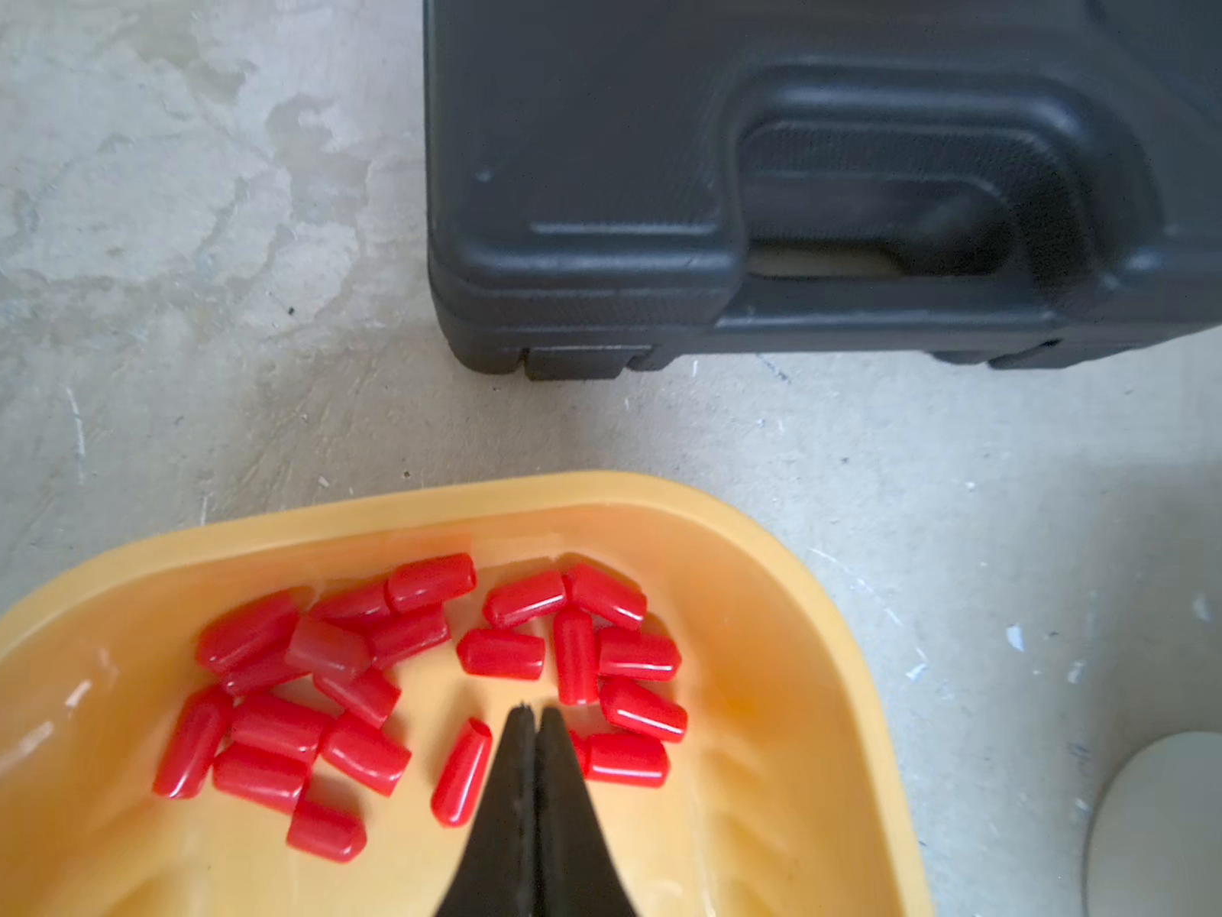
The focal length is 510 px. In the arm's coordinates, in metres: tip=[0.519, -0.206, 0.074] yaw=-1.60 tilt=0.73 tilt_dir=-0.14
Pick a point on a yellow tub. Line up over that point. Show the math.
Yellow tub: at (11, 816)
Where the gripper would land: (522, 694)
Error right in the image: about -0.094 m
Error up in the image: about -0.012 m
Image right, in the arm's axes = (cos(yaw), sin(yaw)) = (cos(-1.60), sin(-1.60)) = (-0.029, -1.000)
Image up, in the arm's axes = (-sin(yaw), cos(yaw)) = (1.000, -0.029)
Move = error right * image right + error up * image up = -0.094 * (-0.029, -1.000) + (-0.012) * (1.000, -0.029) = (-0.009, 0.094) m
Target = tip + move = (0.519, -0.206) + (-0.009, 0.094) = (0.510, -0.112) m
Length of the move = sqrt((-0.009)^2 + 0.094^2) = 0.094 m
Lined up to begin with (within 0.02 m)? 0.094 >= 0.02, so no
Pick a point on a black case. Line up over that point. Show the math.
Black case: at (1029, 147)
Where the gripper would land: (522, 694)
Error right in the image: about 0.123 m
Error up in the image: about 0.127 m
Image right, in the arm's axes = (cos(yaw), sin(yaw)) = (cos(-1.60), sin(-1.60)) = (-0.029, -1.000)
Image up, in the arm's axes = (-sin(yaw), cos(yaw)) = (1.000, -0.029)
Move = error right * image right + error up * image up = 0.123 * (-0.029, -1.000) + 0.127 * (1.000, -0.029) = (0.123, -0.127) m
Target = tip + move = (0.519, -0.206) + (0.123, -0.127) = (0.642, -0.333) m
Length of the move = sqrt(0.123^2 + (-0.127)^2) = 0.177 m
Lined up to begin with (within 0.02 m)? 0.177 >= 0.02, so no
